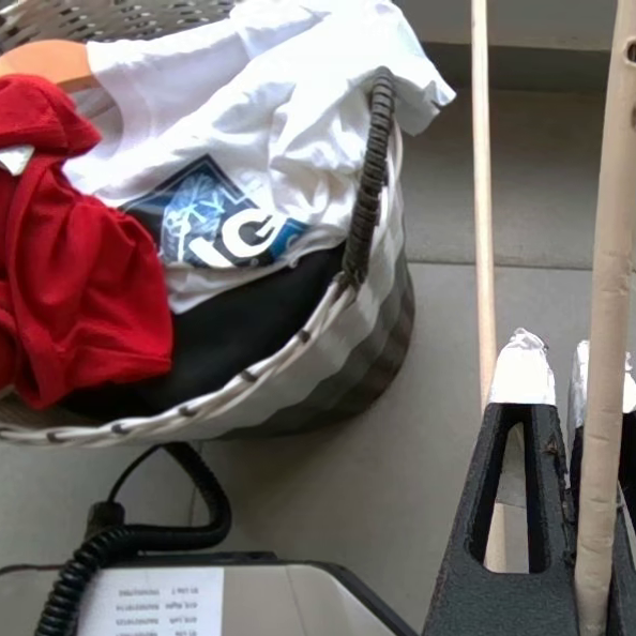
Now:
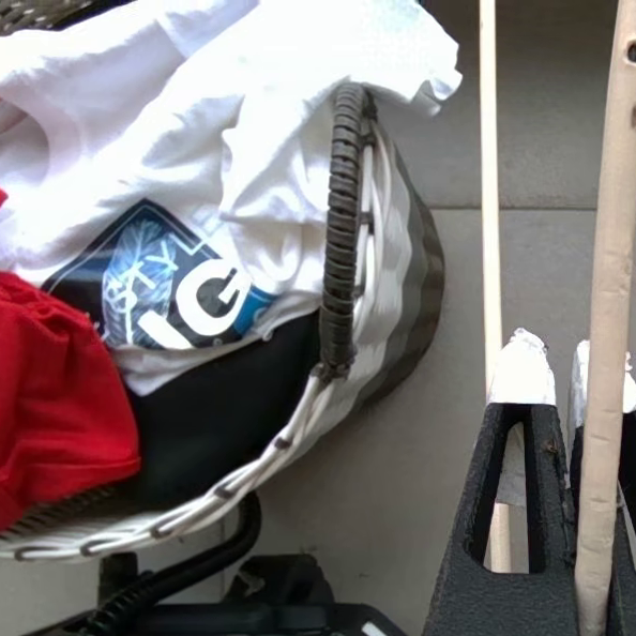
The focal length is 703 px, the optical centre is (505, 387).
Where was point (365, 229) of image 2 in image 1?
[386, 186]
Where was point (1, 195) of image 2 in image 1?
[100, 135]
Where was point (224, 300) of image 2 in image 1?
[260, 235]
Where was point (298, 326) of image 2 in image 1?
[320, 257]
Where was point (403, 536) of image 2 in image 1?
[363, 550]
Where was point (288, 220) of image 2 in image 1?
[324, 166]
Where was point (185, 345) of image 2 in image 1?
[226, 264]
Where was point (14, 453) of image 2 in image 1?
[73, 331]
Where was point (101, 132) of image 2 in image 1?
[167, 119]
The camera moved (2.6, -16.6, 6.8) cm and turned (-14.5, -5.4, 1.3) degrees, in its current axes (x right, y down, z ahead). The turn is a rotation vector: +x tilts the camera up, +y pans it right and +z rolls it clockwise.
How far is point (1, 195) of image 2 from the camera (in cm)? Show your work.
Same point in image 1: (100, 135)
Lens distortion: too large to triangulate
Estimated depth ≈ 33.8 cm
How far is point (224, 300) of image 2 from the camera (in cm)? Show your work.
Same point in image 1: (260, 235)
Lens distortion: small
Corrected for the turn = (260, 235) rotated by (14.5, 5.4, -1.3) degrees = (308, 47)
Disparity in y = 47 - 300 = -253 px
Pixels from centre = 47 - 387 = -340 px
Depth = (focal length * move down - pixels from centre * move ahead) / disparity = (703 * (-16.6) - (-340) * 6.8) / (-253) = (-11669.8 - (-2312)) / (-253) = -9357.8 / (-253) = 37.0 cm
